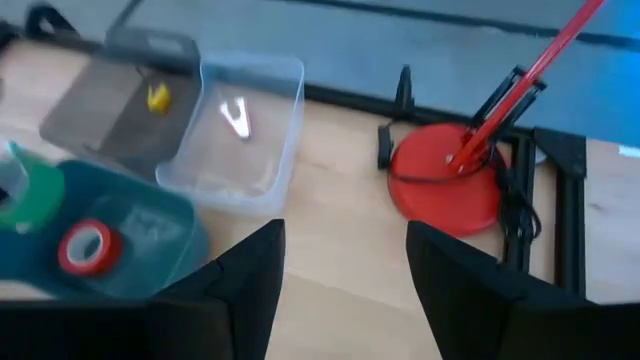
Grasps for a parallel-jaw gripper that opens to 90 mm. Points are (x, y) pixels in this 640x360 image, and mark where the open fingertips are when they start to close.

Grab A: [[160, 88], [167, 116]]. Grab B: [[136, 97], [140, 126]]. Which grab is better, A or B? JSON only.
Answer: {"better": "A", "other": "misses"}

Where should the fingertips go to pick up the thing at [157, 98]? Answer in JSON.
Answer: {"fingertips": [[145, 113], [178, 92]]}

